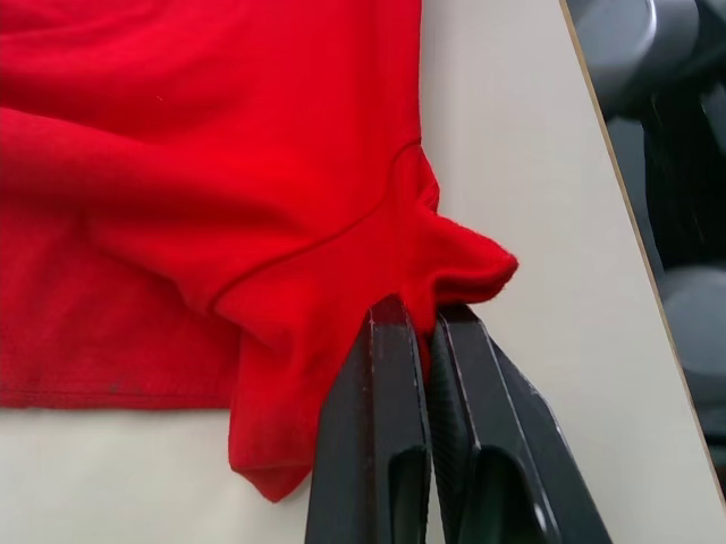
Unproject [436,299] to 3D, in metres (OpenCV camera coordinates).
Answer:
(0.013, 0.005, 0.078)

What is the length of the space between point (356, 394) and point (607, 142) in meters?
0.16

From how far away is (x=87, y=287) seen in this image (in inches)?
5.35

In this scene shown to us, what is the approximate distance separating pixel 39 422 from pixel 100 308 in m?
0.04

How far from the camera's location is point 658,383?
5.36 inches

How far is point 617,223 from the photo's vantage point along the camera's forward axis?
0.16m

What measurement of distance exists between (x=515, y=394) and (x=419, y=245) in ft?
0.12

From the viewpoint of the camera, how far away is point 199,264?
126 millimetres

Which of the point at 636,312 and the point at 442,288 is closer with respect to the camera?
the point at 442,288

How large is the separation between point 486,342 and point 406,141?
2.87 inches

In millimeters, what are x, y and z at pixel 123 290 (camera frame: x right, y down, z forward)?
(-74, 6, 136)

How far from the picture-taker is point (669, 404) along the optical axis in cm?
13.4

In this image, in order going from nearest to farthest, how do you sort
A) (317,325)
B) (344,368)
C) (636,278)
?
(344,368) → (317,325) → (636,278)

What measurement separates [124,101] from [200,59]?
0.110 ft

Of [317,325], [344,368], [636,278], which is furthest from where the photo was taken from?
[636,278]

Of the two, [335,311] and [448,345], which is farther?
[335,311]

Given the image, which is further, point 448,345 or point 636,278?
point 636,278

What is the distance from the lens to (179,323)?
132mm

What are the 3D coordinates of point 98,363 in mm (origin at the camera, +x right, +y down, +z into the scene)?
(-78, 27, 129)

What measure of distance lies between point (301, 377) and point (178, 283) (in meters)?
0.05

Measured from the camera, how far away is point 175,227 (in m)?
0.13

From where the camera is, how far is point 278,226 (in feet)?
0.42

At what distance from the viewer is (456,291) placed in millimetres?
79
